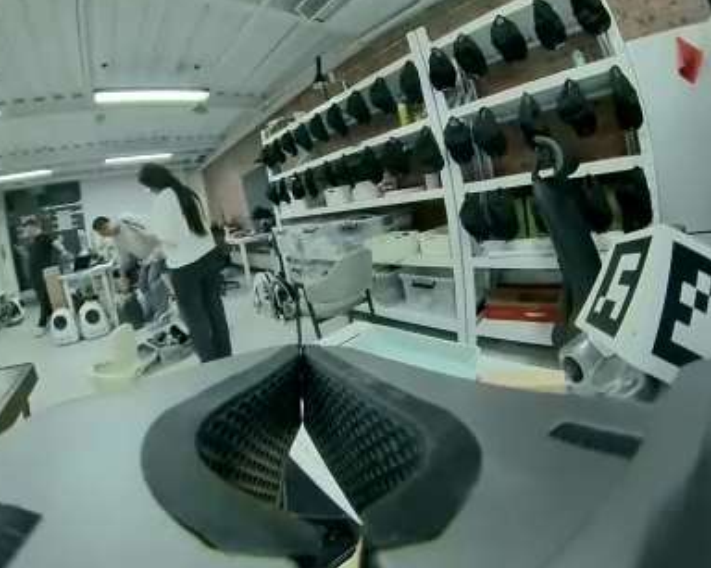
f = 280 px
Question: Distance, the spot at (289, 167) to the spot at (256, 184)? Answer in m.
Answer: 1.05 meters.

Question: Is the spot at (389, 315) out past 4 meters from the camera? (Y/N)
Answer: N.

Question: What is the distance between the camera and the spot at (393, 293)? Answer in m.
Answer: 2.25 meters.

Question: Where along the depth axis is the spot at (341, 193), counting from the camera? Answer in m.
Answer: 2.23 meters.

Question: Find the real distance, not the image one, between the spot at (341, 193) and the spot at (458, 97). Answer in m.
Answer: 1.18 meters.

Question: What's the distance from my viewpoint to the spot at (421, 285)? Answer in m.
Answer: 2.02 meters.

